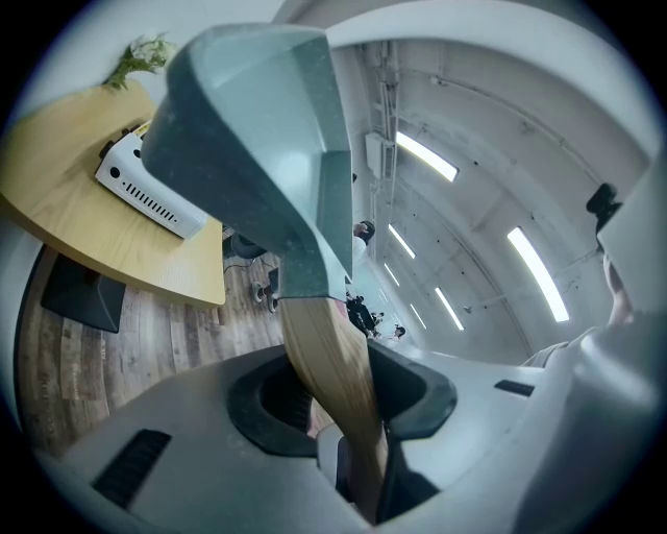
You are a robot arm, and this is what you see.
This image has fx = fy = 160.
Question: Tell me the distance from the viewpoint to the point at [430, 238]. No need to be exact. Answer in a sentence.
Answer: The point at [430, 238] is at a depth of 3.7 meters.

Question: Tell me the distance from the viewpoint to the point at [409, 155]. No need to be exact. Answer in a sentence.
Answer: The point at [409, 155] is at a depth of 2.7 meters.

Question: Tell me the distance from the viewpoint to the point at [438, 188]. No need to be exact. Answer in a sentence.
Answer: The point at [438, 188] is at a depth of 2.5 meters.

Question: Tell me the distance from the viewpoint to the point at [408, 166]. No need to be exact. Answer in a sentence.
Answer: The point at [408, 166] is at a depth of 2.9 meters.

